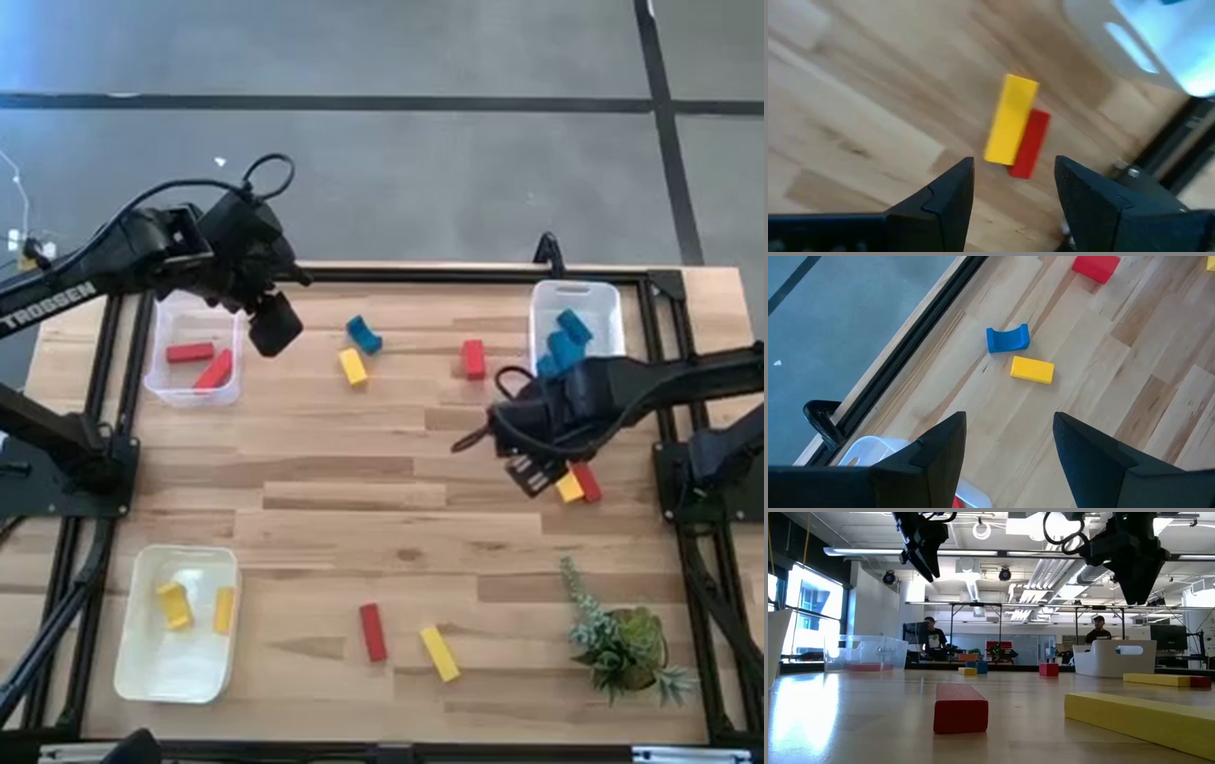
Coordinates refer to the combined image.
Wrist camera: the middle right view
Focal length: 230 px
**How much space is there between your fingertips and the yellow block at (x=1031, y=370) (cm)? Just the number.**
23.2

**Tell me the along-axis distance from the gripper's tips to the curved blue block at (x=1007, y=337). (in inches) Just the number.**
10.0

